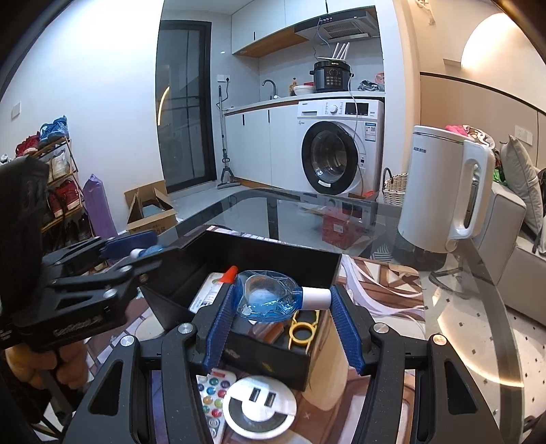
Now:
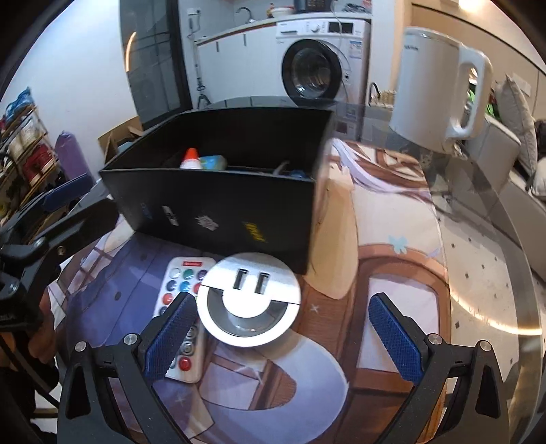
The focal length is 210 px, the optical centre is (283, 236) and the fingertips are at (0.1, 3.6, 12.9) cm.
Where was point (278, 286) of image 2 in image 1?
[281, 402]
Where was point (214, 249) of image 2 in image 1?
[233, 364]
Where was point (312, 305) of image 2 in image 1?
[305, 413]
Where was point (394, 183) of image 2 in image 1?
[391, 305]
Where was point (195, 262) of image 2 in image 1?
[220, 373]
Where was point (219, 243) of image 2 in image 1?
[238, 361]
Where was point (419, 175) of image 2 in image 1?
[417, 289]
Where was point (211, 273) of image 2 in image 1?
[233, 387]
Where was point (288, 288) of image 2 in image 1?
[289, 404]
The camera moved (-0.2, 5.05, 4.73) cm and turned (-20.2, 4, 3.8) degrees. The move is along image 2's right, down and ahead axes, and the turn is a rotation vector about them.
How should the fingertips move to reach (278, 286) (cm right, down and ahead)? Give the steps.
Match in image 1: (281, 402)
Lens distortion: too large to triangulate
Estimated depth ≈ 11.5 cm
Right of the camera = (x - centre x) · depth / focal length = (278 - 283) · 11.5 / 210 = -0.3 cm
Down from the camera = (y - centre y) · depth / focal length = (286 - 236) · 11.5 / 210 = 2.7 cm
Offset = (right, down, depth) - fingertips = (-0.3, 2.7, 11.5) - (0.1, 3.6, 12.9) = (-0.4, -0.9, -1.4) cm
Between the fingers? maybe
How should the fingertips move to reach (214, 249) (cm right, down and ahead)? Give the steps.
Match in image 1: (233, 364)
Lens distortion: too large to triangulate
Estimated depth ≈ 14.6 cm
Right of the camera ≈ -5.0 cm
Down from the camera ≈ 0.9 cm
Offset = (right, down, depth) - fingertips = (-5.0, 0.9, 14.6) - (0.1, 3.6, 12.9) = (-5.1, -2.7, 1.7) cm
Between the fingers? no
